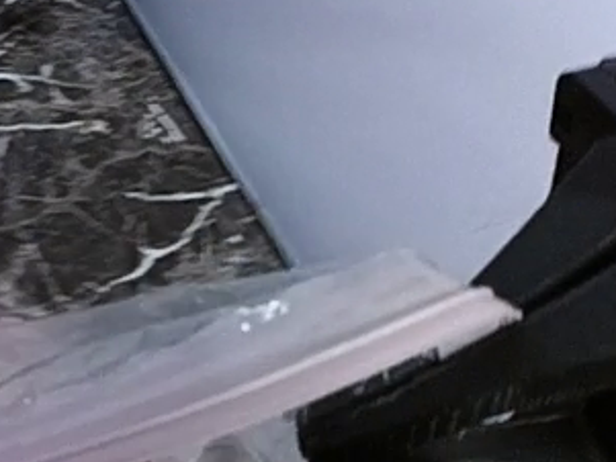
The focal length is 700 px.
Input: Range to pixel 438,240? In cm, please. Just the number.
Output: 59.2
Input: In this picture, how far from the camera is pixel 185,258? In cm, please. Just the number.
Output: 48.8
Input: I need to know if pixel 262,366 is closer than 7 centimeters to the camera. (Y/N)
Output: N.
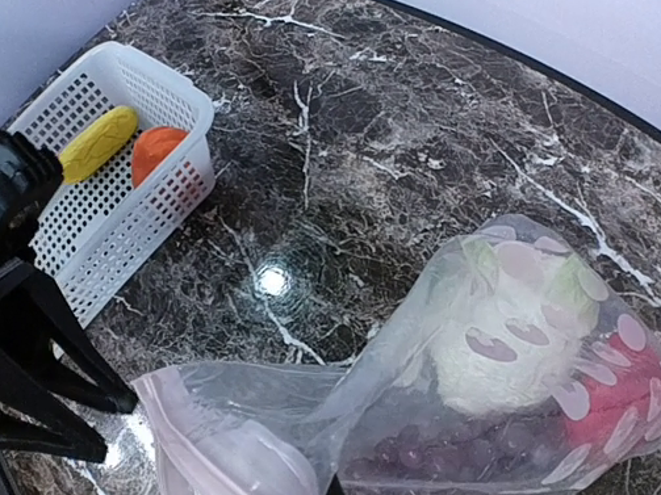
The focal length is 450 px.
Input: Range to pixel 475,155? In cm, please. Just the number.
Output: 39.8
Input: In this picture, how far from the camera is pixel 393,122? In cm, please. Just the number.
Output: 43.3
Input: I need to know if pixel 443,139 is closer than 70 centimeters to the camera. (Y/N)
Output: Y.
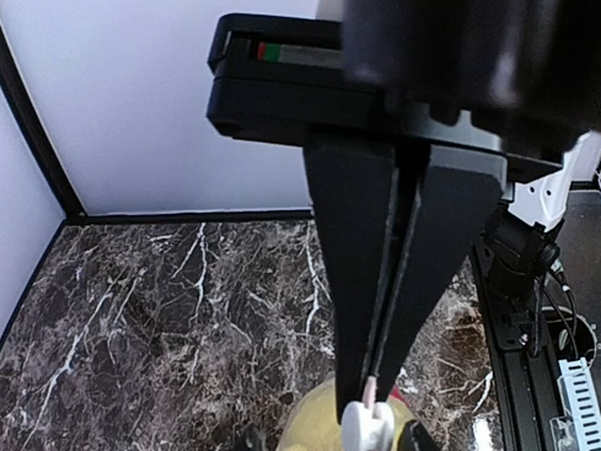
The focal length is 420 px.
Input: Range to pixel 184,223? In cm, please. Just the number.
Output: 68.8
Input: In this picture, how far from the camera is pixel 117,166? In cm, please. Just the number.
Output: 70.9
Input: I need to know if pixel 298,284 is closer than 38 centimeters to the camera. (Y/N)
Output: N.
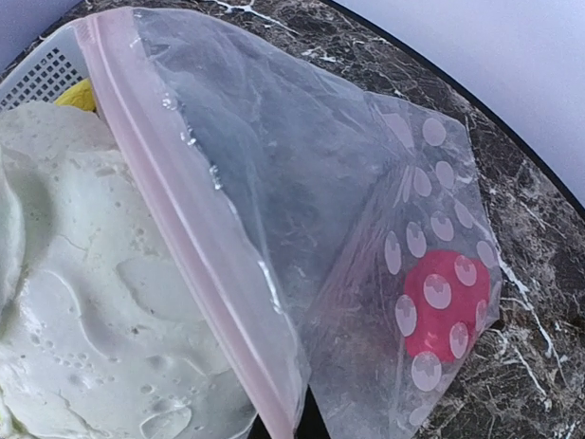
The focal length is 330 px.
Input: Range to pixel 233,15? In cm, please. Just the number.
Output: 40.3
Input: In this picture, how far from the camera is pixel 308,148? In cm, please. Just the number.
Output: 32.6
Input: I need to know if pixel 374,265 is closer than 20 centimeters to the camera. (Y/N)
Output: N.
